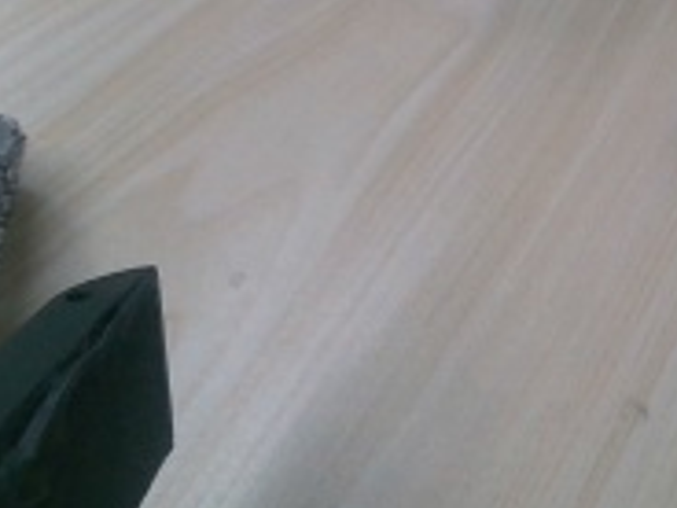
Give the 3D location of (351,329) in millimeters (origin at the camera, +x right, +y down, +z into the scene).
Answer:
(3, 15, 164)

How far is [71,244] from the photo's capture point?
16.9 cm

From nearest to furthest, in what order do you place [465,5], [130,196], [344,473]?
[344,473]
[130,196]
[465,5]

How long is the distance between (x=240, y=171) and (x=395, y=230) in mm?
37

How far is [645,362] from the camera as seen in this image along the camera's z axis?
0.17 meters

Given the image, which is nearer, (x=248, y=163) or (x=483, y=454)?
(x=483, y=454)

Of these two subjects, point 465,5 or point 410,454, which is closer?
point 410,454

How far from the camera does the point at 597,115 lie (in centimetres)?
20.3

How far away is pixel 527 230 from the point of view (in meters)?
0.18

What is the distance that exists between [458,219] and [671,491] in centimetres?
7.2

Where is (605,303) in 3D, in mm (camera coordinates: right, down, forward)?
(59, 11, 172)

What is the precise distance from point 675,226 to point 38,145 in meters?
0.15

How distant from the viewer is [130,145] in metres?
0.18

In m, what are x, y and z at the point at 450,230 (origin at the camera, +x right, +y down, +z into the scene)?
(0.026, -0.005, 0.179)

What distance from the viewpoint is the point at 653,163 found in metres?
0.20

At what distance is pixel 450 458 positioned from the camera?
0.15m

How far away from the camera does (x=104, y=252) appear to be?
0.553 feet

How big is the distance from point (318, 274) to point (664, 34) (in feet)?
0.42

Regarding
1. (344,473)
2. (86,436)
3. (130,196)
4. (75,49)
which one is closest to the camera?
(86,436)

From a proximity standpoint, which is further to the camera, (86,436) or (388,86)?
(388,86)

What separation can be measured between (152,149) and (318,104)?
0.134 ft

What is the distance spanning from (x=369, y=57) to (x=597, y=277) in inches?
3.19

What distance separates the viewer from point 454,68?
207mm
